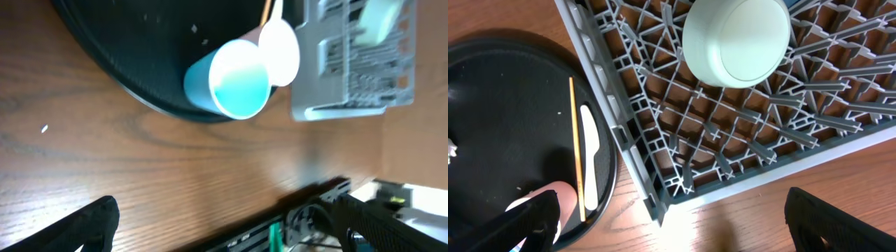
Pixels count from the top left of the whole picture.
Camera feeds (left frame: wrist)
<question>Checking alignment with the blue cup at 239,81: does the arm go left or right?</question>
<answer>Right.</answer>
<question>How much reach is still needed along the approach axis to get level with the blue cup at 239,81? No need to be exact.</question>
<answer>8 inches.</answer>
